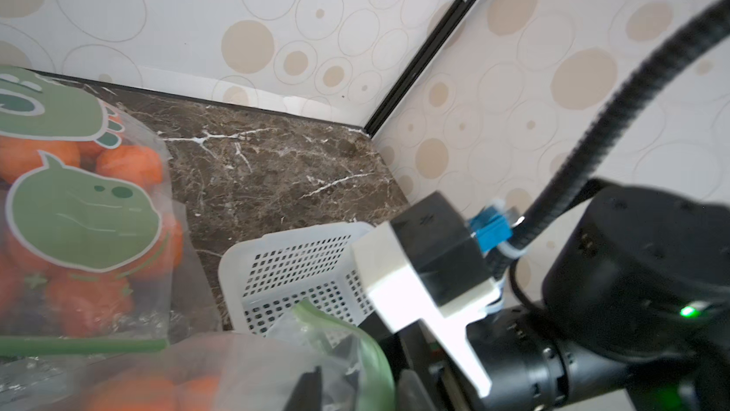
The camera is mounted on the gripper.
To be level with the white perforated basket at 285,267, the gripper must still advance 279mm.
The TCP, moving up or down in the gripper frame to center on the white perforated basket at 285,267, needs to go 152mm down.
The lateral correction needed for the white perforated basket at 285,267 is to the left.
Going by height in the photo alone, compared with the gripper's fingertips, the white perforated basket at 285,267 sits higher.
